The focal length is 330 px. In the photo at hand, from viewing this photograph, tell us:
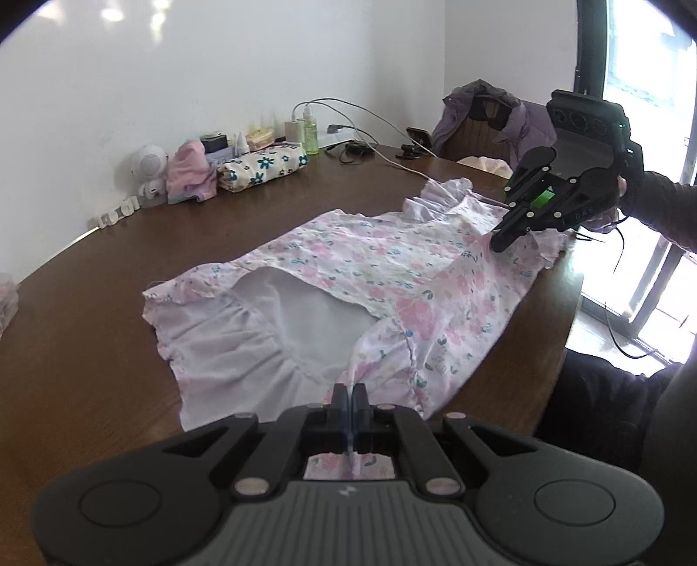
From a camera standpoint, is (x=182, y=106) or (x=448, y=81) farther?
(x=448, y=81)

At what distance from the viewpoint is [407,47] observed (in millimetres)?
908

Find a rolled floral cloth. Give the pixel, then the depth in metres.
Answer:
[261, 167], 0.556 metres

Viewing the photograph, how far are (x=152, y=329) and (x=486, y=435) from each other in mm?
330

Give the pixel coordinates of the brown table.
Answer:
(87, 348)

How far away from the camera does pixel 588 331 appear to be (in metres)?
1.22

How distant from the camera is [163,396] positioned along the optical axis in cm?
24.0

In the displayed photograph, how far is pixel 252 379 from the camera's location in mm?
240

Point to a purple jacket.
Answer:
(492, 117)

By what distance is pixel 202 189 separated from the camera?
54.3 centimetres

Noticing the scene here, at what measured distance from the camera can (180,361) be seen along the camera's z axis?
241mm

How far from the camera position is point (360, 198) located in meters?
0.51

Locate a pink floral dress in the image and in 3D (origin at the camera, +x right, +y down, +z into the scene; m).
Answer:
(374,270), at (0.029, -0.047, 0.349)

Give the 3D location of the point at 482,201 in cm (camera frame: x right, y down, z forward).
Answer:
(23.5, -19.7, 50.6)

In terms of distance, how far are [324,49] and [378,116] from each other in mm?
349

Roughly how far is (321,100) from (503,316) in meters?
0.86

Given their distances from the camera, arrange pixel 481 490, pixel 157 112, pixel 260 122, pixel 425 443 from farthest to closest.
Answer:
pixel 260 122 > pixel 157 112 > pixel 425 443 > pixel 481 490

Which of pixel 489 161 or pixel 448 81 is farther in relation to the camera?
pixel 448 81

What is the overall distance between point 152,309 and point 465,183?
1.710 feet

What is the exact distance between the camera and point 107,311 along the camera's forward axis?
324 mm

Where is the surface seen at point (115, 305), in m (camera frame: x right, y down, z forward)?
(-0.293, -0.011, 0.331)
